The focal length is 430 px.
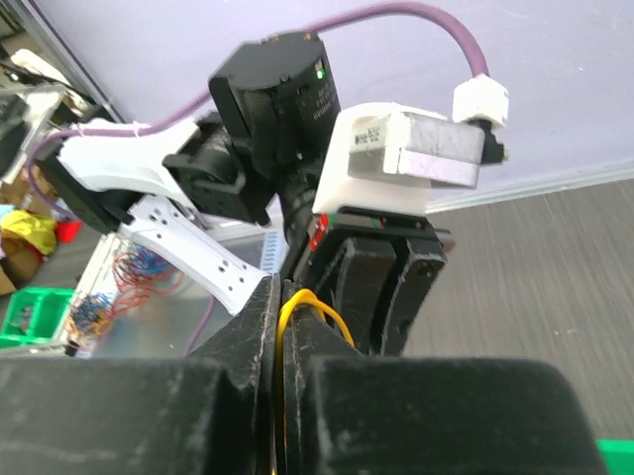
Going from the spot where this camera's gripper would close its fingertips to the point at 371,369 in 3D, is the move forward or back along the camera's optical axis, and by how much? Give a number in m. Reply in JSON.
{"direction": "back", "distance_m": 0.114}

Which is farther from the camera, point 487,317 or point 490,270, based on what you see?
point 490,270

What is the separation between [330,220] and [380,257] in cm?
2.8

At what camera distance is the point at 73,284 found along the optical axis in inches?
89.22

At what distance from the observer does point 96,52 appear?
2.114ft

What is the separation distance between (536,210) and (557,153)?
126mm

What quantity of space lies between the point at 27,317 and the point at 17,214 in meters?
1.419

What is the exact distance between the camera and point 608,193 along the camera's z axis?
2.209 ft

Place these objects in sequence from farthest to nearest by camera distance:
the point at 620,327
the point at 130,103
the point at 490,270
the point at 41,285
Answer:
the point at 41,285
the point at 130,103
the point at 490,270
the point at 620,327

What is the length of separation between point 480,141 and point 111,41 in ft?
2.131

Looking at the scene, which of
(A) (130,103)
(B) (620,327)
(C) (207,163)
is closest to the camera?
(C) (207,163)

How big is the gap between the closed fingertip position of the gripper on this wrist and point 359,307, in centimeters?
6.4

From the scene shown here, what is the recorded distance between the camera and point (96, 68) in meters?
0.665

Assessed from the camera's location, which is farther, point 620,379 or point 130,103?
point 130,103

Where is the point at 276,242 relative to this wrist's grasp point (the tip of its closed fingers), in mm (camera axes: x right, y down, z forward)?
(-66, -7, 680)

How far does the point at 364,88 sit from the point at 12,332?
4.450 ft

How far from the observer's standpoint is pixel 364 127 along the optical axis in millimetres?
185

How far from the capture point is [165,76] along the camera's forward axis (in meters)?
0.671

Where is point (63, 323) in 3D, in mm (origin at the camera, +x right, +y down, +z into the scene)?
(-513, 174, 830)

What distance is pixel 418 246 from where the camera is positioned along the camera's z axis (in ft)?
0.666

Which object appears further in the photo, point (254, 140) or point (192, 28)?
point (192, 28)

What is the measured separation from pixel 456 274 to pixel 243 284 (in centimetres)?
33.0

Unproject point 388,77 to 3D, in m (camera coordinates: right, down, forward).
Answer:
(0.107, -0.242, 0.656)

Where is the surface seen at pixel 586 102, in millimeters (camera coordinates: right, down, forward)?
(407, -204, 670)

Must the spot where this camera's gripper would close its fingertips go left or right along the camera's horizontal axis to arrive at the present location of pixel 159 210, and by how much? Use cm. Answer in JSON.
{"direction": "left", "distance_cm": 17.6}

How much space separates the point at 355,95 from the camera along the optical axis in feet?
2.239

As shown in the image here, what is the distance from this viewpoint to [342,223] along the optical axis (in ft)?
0.636
